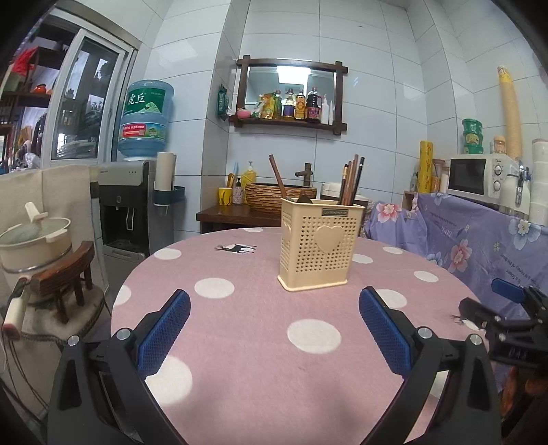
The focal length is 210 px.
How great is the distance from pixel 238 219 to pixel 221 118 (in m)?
0.62

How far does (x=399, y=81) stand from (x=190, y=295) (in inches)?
72.04

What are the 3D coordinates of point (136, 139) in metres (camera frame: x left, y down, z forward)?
(0.616, -0.405, 0.727)

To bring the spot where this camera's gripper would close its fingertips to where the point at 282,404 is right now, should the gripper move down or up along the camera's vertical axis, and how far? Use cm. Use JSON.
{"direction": "down", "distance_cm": 12.7}

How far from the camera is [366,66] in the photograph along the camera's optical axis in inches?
42.94

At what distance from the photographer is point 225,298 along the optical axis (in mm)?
318

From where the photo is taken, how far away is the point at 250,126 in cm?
128.4

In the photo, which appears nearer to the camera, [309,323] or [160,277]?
[309,323]

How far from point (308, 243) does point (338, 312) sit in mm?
121

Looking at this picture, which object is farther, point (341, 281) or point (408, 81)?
point (408, 81)

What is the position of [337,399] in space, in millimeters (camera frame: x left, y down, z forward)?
(-61, 165, 147)

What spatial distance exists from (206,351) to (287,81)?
5.055ft

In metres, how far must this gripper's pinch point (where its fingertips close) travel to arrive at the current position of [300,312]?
0.19

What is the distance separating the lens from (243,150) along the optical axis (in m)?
1.33

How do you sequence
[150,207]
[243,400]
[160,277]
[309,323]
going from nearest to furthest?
[243,400], [309,323], [160,277], [150,207]

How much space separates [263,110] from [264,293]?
47.16 inches

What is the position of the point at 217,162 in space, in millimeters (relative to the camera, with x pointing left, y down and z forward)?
(343, -405, 1191)

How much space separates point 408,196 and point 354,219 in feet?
4.06

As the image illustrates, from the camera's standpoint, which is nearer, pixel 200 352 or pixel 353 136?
pixel 200 352

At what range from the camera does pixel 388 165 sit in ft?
4.20

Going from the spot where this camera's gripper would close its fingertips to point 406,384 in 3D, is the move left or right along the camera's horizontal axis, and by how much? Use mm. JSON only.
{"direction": "right", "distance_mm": 40}

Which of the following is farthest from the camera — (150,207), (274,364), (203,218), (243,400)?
(203,218)

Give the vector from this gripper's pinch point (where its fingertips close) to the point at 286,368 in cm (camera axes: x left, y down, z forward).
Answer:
(-1.3, 11.5, 6.0)

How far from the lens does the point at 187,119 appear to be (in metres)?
0.92

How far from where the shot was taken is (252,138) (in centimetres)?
130.5

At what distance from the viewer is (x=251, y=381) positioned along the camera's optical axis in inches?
6.70

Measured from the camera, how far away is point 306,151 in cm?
130.4
